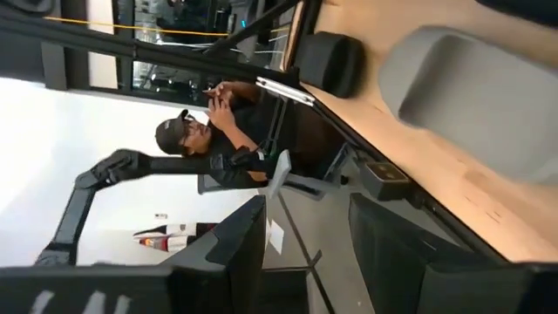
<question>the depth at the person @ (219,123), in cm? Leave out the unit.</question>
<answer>129.3</answer>
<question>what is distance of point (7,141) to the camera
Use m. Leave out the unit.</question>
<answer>2.698</answer>
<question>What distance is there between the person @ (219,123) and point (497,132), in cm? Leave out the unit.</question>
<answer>115.5</answer>
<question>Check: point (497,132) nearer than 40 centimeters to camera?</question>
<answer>Yep.</answer>
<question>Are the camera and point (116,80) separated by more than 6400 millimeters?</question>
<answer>Nope.</answer>
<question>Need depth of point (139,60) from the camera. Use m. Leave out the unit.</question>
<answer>0.593</answer>
